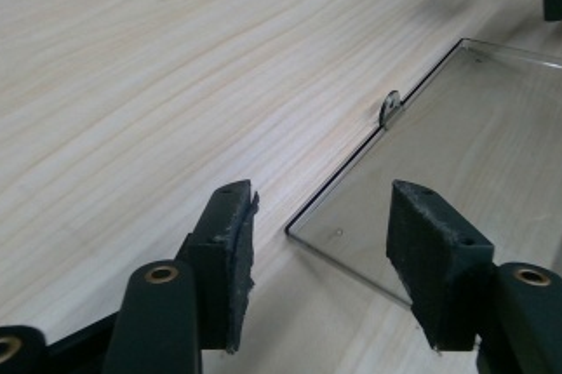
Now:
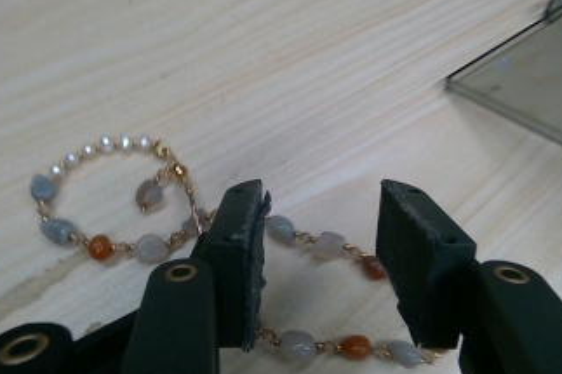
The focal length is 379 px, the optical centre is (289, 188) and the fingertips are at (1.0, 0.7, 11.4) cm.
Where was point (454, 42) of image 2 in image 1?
[295, 170]
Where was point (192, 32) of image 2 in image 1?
out of view
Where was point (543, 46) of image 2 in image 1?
[384, 159]
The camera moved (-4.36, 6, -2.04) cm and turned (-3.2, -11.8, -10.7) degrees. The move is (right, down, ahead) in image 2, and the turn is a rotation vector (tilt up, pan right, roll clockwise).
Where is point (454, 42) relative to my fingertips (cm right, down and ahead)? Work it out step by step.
Match in image 1: (295, 170)
Lens distortion: small
With the camera's turn undone = (295, 170) rotated by (3.2, 11.8, 10.7) degrees = (380, 157)
Parallax in y = 157 - 42 = 115 px
Pixels from centre = 157 - 188 = -31 px
Depth = (focal length × move down - pixels from centre × move ahead) / parallax = (379 × 6 - (-31) × (-2.04)) / 115 = (2274 - 63.24) / 115 = 2210.76 / 115 = 19.2 cm
Right of the camera = (x - centre x) × depth / focal length = (454 - 289) × 19.2 / 379 = 8.4 cm
Down from the camera = (y - centre y) × depth / focal length = (42 - 188) × 19.2 / 379 = -7.4 cm
From the fingertips = (right, down, depth) - fingertips = (8.4, -7.4, 19.2) - (1.0, 0.7, 11.4) = (7.4, -8.1, 7.8) cm
Between the fingers? no
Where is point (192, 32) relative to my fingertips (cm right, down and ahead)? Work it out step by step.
Match in image 1: out of view, so can't triangulate
Estimated depth ≈ 17.9 cm
Right of the camera = (x - centre x) × depth / focal length = (192 - 289) × 17.9 / 379 = -4.6 cm
Down from the camera = (y - centre y) × depth / focal length = (32 - 188) × 17.9 / 379 = -7.4 cm
From the fingertips = (right, down, depth) - fingertips = (-4.6, -7.4, 17.9) - (1.0, 0.7, 11.4) = (-5.6, -8.1, 6.5) cm
Between the fingers? no
